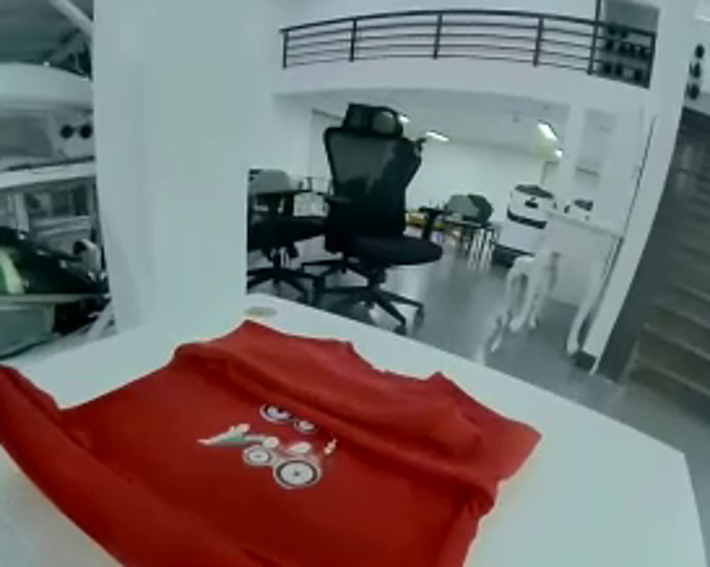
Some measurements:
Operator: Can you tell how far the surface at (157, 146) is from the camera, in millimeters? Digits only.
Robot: 704
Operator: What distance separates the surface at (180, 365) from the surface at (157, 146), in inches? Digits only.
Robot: 18.0
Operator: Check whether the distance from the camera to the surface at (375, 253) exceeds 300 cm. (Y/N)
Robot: N
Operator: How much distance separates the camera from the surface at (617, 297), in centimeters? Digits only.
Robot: 199.6
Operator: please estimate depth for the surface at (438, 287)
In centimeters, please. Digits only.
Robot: 329.5
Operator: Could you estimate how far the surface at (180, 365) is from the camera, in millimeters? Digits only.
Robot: 455
